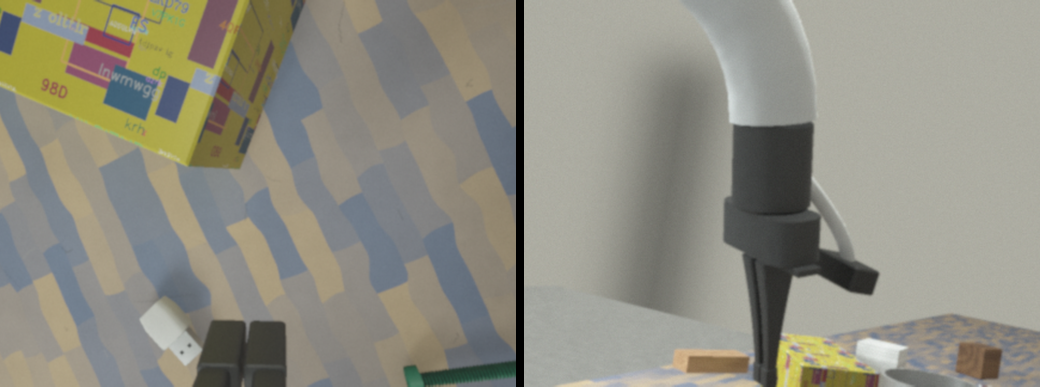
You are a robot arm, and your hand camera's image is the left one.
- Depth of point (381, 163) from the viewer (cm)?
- 13.3 centimeters.
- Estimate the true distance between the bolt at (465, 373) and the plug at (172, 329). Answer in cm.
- 12.3 centimeters.
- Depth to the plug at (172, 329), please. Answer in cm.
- 14.6 centimeters.
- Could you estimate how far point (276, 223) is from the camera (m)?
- 0.144 meters.
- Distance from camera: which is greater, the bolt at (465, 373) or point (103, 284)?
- Point (103, 284).
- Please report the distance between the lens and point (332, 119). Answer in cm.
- 13.6 centimeters.
